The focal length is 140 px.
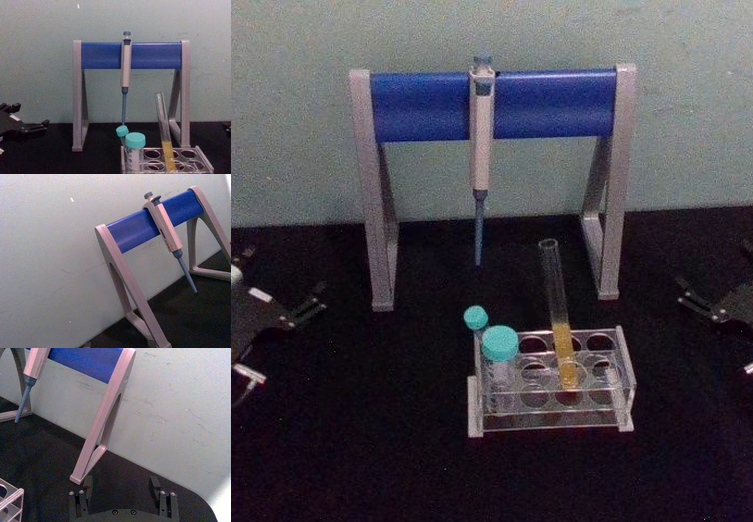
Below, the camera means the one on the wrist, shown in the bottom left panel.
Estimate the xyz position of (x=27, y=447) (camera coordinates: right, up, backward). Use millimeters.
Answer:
(-210, -29, -339)

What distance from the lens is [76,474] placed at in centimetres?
29.6

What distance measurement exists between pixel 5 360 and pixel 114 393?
17.47 inches

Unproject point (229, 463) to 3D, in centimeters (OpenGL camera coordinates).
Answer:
(30.5, -7.6, -37.5)

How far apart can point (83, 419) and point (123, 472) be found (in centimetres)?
20.6

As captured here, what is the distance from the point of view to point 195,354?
1.045 feet

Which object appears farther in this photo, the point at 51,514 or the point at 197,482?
the point at 197,482

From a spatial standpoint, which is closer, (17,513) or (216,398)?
(17,513)

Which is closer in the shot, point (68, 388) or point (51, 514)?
point (51, 514)

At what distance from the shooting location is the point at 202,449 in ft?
1.248

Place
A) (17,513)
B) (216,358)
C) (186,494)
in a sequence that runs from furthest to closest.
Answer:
(186,494), (216,358), (17,513)

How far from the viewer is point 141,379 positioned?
14.34 inches

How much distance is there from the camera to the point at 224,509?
16.44 inches

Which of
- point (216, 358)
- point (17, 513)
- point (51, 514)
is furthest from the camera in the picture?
point (216, 358)

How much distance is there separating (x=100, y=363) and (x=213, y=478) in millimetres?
419

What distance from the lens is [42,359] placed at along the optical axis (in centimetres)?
26.3

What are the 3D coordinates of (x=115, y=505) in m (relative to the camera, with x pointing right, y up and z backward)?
(0.001, -0.142, -0.284)

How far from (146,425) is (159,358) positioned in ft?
0.552

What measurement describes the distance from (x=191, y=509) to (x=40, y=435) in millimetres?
443

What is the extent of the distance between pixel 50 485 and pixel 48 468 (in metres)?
0.046

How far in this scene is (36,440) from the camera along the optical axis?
369 mm

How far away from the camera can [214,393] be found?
1.093ft

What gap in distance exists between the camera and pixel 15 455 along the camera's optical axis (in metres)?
0.306
